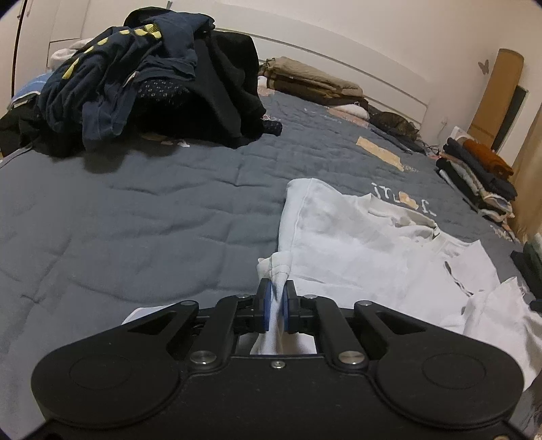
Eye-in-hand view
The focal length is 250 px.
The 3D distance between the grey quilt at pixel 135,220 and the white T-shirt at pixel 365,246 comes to 26.6 cm.
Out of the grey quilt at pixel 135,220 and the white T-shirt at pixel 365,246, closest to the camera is the grey quilt.
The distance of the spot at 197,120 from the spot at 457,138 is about 189.6 cm.
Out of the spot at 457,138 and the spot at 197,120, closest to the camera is the spot at 197,120.
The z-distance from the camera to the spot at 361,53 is 139.2 cm.
